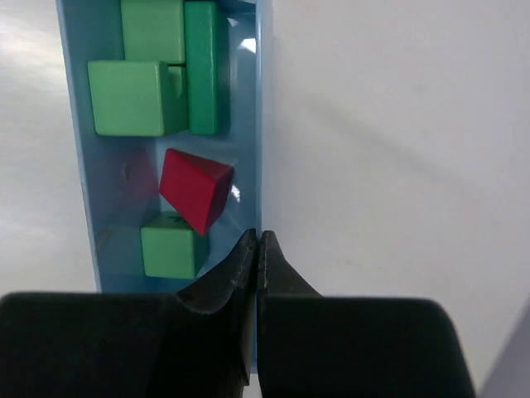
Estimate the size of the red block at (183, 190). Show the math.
True size: about 3.7 cm
Edges: (160, 183), (225, 203)
Size in pixels = sqrt((225 - 160)^2 + (203 - 183)^2) = 68 px
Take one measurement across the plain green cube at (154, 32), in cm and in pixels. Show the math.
True size: about 2.7 cm
Edges: (122, 32), (184, 32)
Size in pixels = 184 - 122 = 62 px
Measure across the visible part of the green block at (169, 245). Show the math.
True size: about 3.5 cm
Edges: (142, 245), (208, 245)
Size in pixels = 208 - 142 = 66 px
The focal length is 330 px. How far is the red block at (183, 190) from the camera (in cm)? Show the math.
Depth = focal length * true size / size in pixels = 330 * 3.7 / 68 = 18.0 cm
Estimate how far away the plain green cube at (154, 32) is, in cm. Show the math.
Depth = focal length * true size / size in pixels = 330 * 2.7 / 62 = 14.4 cm
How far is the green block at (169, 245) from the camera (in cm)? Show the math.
Depth = focal length * true size / size in pixels = 330 * 3.5 / 66 = 17.5 cm
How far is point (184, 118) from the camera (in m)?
0.145
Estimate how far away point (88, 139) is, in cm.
12.7
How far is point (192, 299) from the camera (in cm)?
7.2
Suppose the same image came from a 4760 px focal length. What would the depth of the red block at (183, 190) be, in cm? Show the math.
Depth = focal length * true size / size in pixels = 4760 * 3.7 / 68 = 259.0 cm
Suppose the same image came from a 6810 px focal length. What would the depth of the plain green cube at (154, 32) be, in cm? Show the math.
Depth = focal length * true size / size in pixels = 6810 * 2.7 / 62 = 296.6 cm
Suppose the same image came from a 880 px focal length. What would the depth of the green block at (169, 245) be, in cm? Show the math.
Depth = focal length * true size / size in pixels = 880 * 3.5 / 66 = 46.7 cm
